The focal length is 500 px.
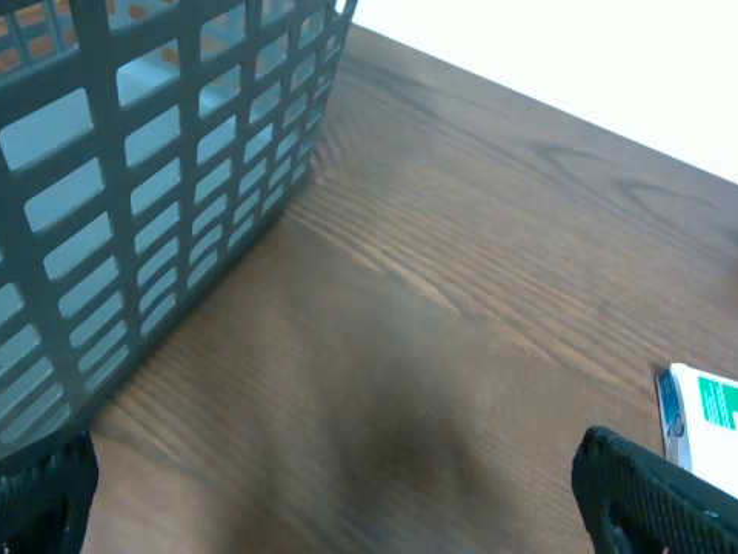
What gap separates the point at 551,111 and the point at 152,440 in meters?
0.521

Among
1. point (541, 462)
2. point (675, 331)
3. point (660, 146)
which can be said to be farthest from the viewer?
point (660, 146)

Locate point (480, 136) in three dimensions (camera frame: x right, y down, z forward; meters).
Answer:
(0.110, -0.141, 0.509)

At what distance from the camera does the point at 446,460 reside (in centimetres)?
28.8

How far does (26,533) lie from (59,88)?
99mm

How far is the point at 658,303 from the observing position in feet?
1.341

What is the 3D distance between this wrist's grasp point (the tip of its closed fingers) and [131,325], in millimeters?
172

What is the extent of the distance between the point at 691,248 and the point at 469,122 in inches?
9.21

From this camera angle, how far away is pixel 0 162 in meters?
0.112

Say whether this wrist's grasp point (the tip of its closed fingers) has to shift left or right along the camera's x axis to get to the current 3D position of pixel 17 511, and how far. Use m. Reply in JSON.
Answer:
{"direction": "left", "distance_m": 0.046}

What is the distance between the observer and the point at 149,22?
13.4cm

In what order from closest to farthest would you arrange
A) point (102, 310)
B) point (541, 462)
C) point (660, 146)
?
point (102, 310) < point (541, 462) < point (660, 146)

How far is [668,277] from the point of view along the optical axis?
0.432 metres

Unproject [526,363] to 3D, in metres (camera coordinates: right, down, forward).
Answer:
(0.105, 0.058, 0.344)

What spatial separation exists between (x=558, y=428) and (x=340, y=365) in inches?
5.56

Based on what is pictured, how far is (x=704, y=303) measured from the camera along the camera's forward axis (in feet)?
1.379

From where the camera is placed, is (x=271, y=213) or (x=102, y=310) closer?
(x=102, y=310)

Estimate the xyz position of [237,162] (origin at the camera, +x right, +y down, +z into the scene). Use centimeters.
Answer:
(-6.5, -5.6, 24.0)

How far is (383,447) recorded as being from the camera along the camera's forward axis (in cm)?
28.5

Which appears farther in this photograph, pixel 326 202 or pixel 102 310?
pixel 326 202

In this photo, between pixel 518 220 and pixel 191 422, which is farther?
pixel 518 220

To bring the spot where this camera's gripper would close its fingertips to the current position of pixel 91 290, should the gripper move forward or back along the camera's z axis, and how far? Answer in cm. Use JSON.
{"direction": "forward", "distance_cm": 9.1}

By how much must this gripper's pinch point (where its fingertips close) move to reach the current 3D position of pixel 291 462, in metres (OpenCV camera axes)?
(-0.034, 0.066, 0.173)

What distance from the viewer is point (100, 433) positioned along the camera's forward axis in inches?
9.97

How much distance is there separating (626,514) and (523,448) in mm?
235

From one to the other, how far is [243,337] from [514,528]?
188 mm

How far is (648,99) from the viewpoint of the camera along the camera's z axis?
1.777ft
